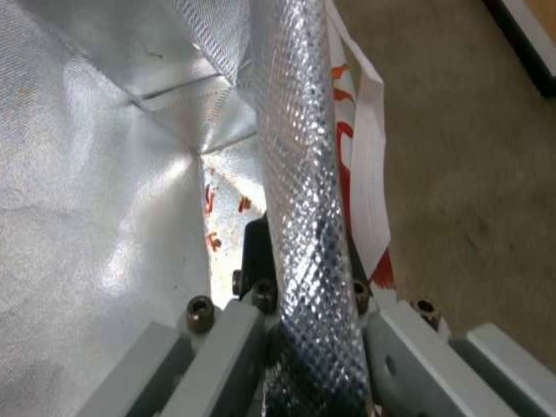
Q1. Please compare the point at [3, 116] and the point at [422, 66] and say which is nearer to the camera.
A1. point at [3, 116]

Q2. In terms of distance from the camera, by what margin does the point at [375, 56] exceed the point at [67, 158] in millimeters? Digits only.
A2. 887

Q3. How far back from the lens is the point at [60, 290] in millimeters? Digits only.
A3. 213

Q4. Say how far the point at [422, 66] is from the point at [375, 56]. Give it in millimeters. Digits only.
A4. 152

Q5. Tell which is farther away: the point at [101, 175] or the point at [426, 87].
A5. point at [426, 87]

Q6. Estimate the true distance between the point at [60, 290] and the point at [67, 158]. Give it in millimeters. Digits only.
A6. 68

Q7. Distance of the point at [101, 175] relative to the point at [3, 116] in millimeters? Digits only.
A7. 67

